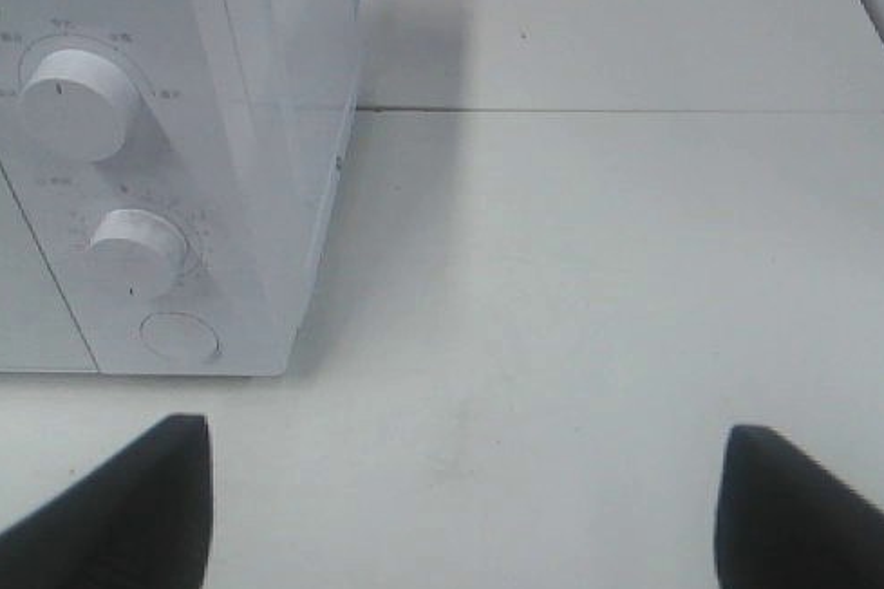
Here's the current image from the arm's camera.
Tell me how to nudge the arm so it's aiming right at the round button near 82,105. Give it in inches.
Answer: 5.1 left, then 0.3 up
How much reach is still needed along the approach axis to get level with the round button near 82,105? Give it in inches.
Answer: 8.2
